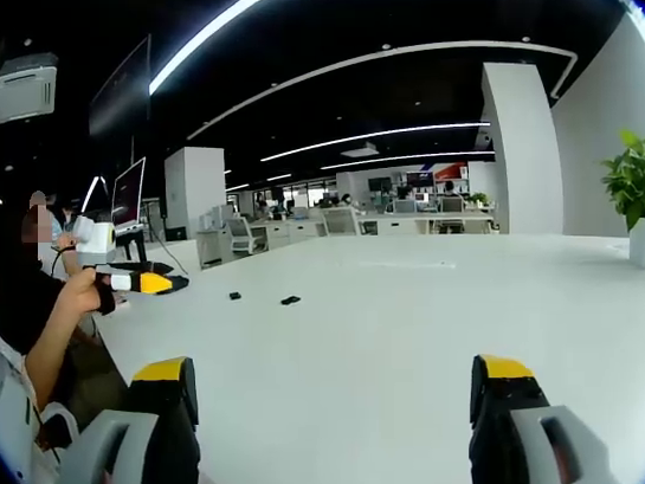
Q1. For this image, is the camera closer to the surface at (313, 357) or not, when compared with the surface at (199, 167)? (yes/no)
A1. Yes.

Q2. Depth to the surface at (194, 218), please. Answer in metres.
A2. 4.04

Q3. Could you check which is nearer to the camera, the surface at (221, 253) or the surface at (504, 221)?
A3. surface at (504, 221)

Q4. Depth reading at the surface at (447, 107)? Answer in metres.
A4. 3.54

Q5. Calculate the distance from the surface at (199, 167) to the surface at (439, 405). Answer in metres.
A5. 4.90

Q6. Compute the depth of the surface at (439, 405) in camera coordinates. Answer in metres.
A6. 0.15

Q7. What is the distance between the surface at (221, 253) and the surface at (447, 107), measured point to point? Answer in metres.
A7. 4.62

